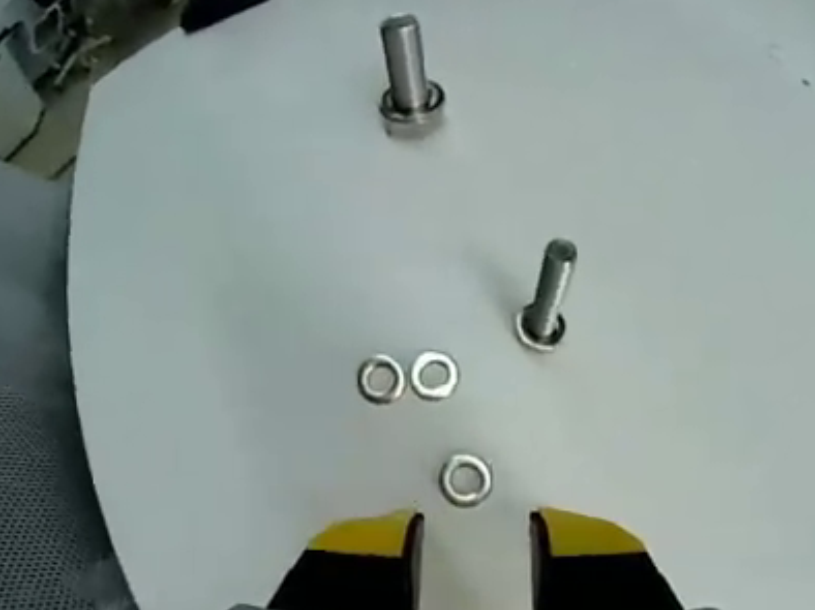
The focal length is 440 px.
Q: Determine whether the washer at (462, 462) is narrower than 8 millimetres.
A: No
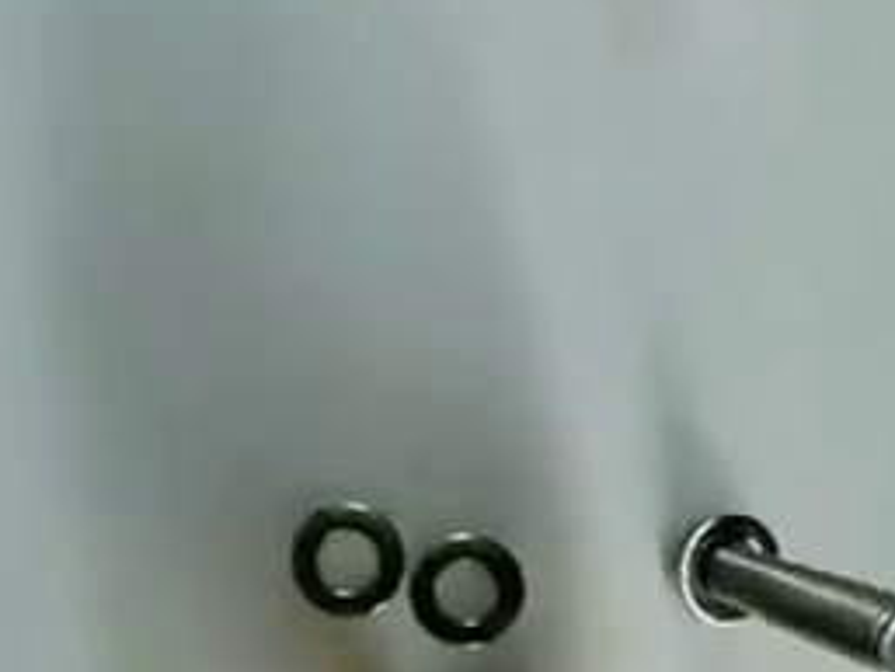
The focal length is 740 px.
Q: Determine whether the small steel washer at (343, 517) is narrower than 50 millimetres.
A: Yes
